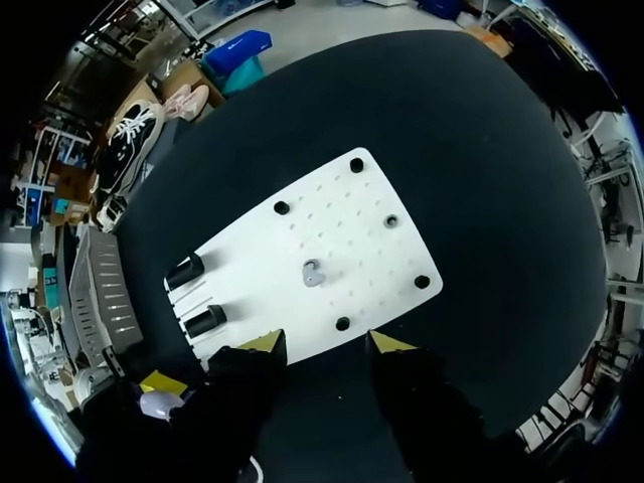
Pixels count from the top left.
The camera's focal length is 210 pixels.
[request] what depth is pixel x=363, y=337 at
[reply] 19.3 centimeters.
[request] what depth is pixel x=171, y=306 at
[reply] 23.3 centimeters.
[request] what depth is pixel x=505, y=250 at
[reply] 16.9 centimeters.
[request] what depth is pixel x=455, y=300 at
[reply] 17.9 centimeters.
